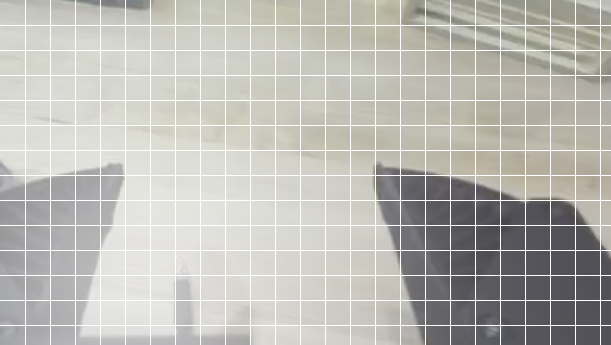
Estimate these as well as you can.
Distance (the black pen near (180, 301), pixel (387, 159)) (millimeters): 203
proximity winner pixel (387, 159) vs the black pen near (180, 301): black pen near (180, 301)
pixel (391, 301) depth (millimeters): 433
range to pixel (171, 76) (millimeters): 506
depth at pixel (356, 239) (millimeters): 451
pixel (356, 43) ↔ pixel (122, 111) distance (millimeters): 228
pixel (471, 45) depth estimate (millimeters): 544
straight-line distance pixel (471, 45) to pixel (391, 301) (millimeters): 259
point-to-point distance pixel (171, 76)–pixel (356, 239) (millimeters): 222
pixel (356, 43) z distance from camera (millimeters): 536
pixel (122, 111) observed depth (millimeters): 486
